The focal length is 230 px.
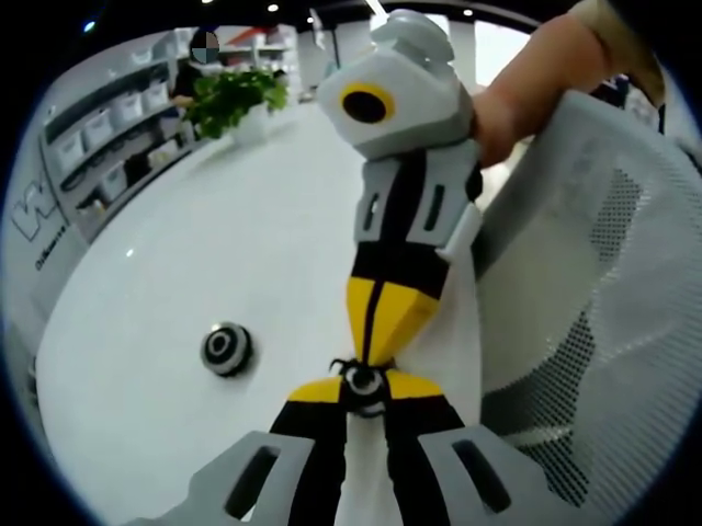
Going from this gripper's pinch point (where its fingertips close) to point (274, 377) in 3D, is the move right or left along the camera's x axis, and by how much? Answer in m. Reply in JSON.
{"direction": "left", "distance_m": 0.063}

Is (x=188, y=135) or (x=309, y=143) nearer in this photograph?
(x=309, y=143)

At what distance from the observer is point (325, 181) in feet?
1.101

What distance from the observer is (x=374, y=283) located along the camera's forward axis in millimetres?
122

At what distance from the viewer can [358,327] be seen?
0.126 metres

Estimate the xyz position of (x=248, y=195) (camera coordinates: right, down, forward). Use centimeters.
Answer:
(-18.4, -12.2, 34.3)

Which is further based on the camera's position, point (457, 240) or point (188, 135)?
point (188, 135)

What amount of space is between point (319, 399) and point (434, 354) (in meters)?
0.091

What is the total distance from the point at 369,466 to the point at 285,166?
473mm

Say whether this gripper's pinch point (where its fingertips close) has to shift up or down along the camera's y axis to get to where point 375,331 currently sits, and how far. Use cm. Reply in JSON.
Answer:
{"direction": "up", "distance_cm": 2.6}

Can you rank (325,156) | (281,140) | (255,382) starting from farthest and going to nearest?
(281,140) > (325,156) > (255,382)

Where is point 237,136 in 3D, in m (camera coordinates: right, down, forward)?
(-0.401, -0.438, 0.601)

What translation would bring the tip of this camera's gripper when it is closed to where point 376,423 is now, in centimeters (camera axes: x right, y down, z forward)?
(0.7, 3.6, 0.4)

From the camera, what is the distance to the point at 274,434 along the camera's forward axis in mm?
61

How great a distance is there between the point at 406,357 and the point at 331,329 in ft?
0.191

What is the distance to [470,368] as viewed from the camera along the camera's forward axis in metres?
0.136

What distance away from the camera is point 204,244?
0.266 meters

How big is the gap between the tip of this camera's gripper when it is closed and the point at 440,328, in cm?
7.3

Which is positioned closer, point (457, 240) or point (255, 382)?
point (457, 240)

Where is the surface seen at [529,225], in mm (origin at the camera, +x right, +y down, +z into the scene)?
(158, -41, 173)

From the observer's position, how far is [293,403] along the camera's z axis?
0.082 m

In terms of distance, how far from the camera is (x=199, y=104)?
0.443 meters

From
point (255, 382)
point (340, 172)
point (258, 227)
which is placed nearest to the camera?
point (255, 382)

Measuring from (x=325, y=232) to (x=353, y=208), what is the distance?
52 millimetres

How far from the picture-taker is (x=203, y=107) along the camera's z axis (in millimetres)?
457

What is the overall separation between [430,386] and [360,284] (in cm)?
6.5

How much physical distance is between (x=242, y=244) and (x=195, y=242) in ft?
0.320
